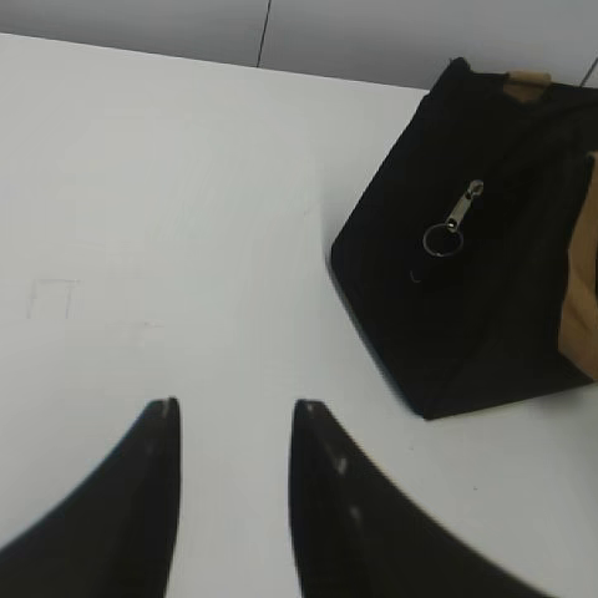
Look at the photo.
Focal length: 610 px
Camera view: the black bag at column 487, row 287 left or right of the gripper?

right

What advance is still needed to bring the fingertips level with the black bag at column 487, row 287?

0.207 meters

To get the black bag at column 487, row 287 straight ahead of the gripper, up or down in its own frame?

down

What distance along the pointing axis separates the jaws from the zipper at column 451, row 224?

0.236 meters

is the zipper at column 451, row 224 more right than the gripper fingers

yes

